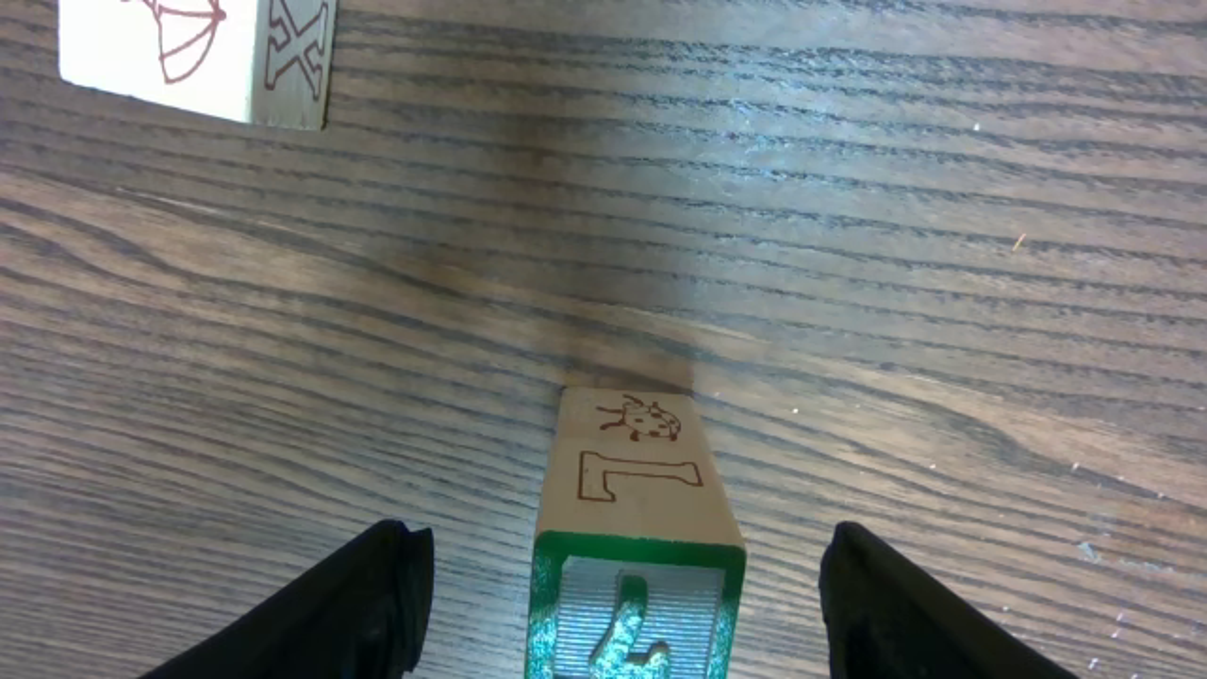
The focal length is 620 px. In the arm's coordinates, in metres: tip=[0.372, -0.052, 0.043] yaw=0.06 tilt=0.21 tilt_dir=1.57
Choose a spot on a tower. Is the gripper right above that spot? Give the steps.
Tower: at (632, 498)
Spot straight below the gripper: (600, 557)
Error right in the image ≈ 0.005 m
Error up in the image ≈ 0.010 m
Image right, in the arm's axes = (cos(yaw), sin(yaw)) = (cos(0.06), sin(0.06)) = (0.998, 0.060)
Image up, in the arm's axes = (-sin(yaw), cos(yaw)) = (-0.060, 0.998)
Move = error right × image right + error up × image up = 0.005 × (0.998, 0.060) + 0.010 × (-0.060, 0.998) = (0.004, 0.010) m
New position = tip + move = (0.372, -0.052) + (0.004, 0.010) = (0.376, -0.042) m
Length of the move = √(0.004² + 0.010²) = 0.011 m
Lined up (within 0.02 m)? 0.011 < 0.02, so yes
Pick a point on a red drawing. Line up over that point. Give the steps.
Red drawing: at (198, 59)
Spot straight below the gripper: (600, 557)
Error right in the image ≈ -0.063 m
Error up in the image ≈ 0.075 m
Image right, in the arm's axes = (cos(yaw), sin(yaw)) = (cos(0.06), sin(0.06)) = (0.998, 0.060)
Image up, in the arm's axes = (-sin(yaw), cos(yaw)) = (-0.060, 0.998)
Move = error right × image right + error up × image up = -0.063 × (0.998, 0.060) + 0.075 × (-0.060, 0.998) = (-0.067, 0.071) m
New position = tip + move = (0.372, -0.052) + (-0.067, 0.071) = (0.305, 0.019) m
Length of the move = √((-0.067)² + 0.071²) = 0.098 m
Lined up before moving (within 0.02 m)? 0.098 ≥ 0.02, so no
